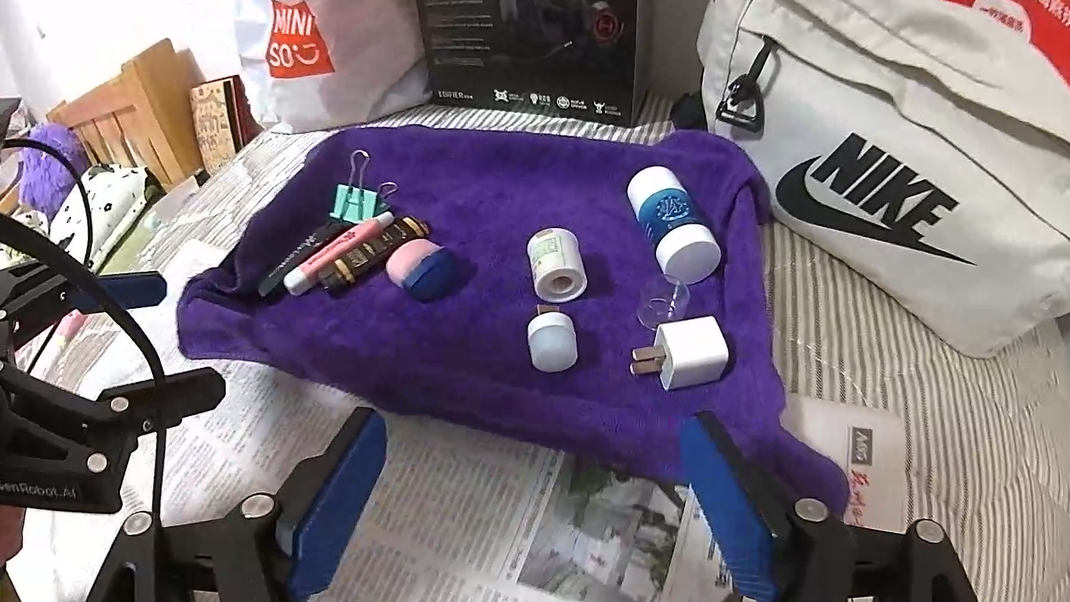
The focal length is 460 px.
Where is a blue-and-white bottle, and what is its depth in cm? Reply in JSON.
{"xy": [671, 222], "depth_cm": 24.8}
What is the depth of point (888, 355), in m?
0.219
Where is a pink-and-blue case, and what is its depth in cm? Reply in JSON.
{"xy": [421, 264], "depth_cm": 25.6}
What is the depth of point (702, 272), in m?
0.253
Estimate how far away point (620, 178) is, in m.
0.310
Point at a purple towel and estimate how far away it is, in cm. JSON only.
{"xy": [467, 176], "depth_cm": 34.0}
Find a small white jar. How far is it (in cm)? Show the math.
Location: (557, 264)
Edge pixels: (548, 229), (565, 302)
Apparent span = √((565 − 548)² + (302 − 229)²) = 75 px
Actual span ≈ 4.2 cm
Distance = focal length × actual span ÷ apparent span = 460 × 4.2 ÷ 75 = 25.8 cm
